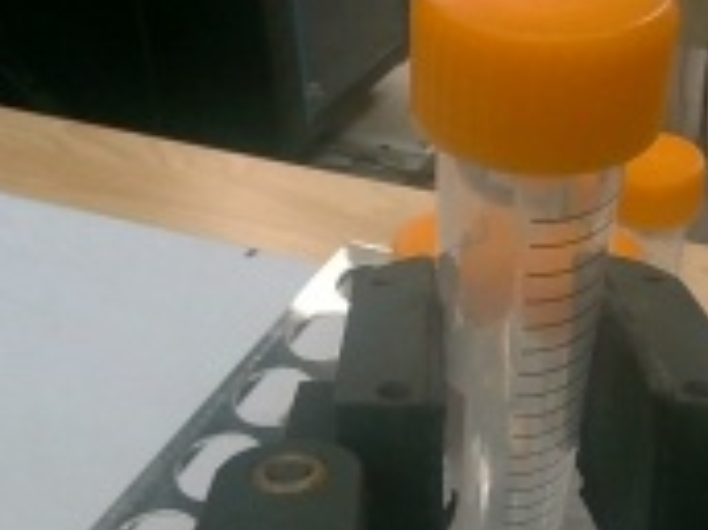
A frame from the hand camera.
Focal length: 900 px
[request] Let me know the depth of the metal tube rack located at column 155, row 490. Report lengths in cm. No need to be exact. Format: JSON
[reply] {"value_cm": 19}
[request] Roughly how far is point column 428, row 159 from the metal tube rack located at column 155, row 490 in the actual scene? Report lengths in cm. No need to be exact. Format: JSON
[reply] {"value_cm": 170}
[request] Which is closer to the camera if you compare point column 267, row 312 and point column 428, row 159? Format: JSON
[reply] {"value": "point column 267, row 312"}
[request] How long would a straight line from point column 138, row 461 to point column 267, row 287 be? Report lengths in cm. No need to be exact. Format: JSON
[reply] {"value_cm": 10}
